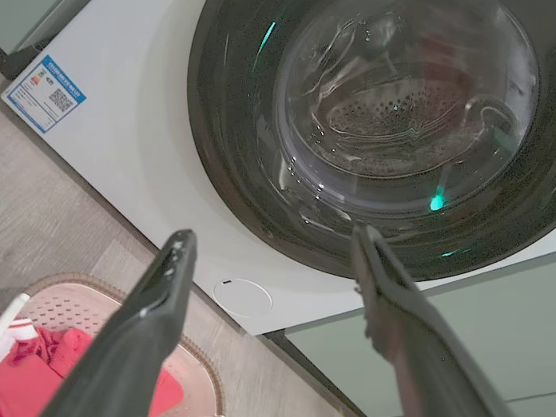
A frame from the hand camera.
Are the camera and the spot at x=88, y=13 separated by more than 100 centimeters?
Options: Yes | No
No
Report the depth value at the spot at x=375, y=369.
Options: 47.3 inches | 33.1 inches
33.1 inches
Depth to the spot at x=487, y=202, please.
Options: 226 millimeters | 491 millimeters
491 millimeters
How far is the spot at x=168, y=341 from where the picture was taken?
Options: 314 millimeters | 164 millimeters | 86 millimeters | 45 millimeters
86 millimeters
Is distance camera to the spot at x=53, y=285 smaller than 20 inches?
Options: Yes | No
Yes
